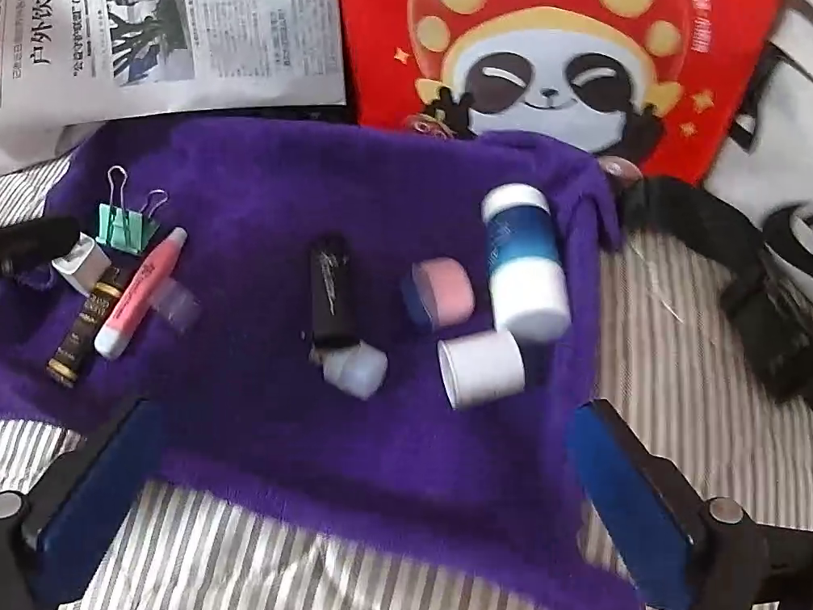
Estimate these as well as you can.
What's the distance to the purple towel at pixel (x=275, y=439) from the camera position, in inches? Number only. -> 8.5
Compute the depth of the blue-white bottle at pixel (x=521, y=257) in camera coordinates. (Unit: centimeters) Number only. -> 22.0
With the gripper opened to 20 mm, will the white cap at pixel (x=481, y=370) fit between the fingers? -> no
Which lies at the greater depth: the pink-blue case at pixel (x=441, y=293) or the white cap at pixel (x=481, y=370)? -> pink-blue case
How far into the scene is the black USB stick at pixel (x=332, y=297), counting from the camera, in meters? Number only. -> 0.227
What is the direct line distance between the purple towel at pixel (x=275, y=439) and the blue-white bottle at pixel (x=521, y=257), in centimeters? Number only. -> 14.1
